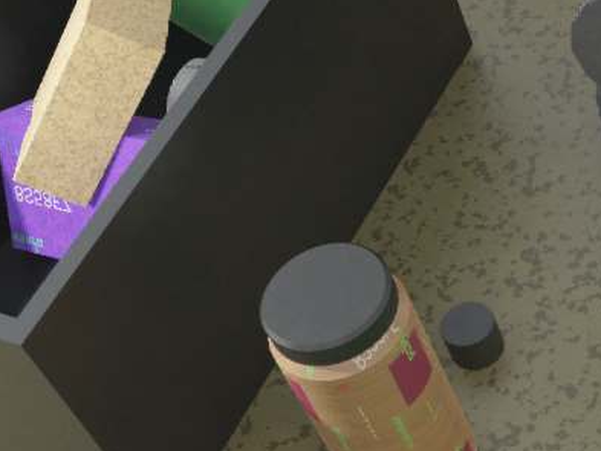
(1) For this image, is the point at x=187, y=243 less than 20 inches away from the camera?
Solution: no
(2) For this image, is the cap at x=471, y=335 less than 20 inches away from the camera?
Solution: no
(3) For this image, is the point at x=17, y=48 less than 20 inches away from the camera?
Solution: no
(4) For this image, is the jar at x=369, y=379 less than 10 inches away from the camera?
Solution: no
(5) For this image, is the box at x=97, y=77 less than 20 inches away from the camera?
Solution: no
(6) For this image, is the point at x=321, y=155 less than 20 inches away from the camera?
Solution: no
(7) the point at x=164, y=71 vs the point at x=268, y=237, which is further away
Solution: the point at x=164, y=71
